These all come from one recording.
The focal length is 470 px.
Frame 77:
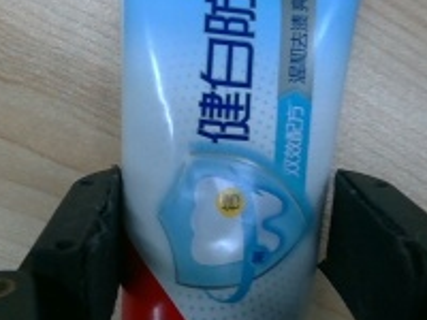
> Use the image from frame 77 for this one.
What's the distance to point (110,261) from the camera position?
about 7.7 cm
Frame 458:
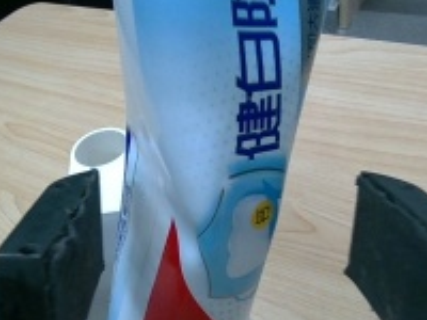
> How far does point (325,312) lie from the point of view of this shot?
about 20.9 cm
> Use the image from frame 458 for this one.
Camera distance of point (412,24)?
about 140.9 cm
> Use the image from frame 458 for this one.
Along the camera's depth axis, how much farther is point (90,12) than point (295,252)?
about 24.7 cm
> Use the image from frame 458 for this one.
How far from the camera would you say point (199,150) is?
about 6.9 cm
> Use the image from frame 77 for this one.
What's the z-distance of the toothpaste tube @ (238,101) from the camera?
about 7.9 cm
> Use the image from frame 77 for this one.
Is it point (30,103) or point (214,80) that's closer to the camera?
point (214,80)
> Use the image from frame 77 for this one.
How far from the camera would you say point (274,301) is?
about 8.0 cm
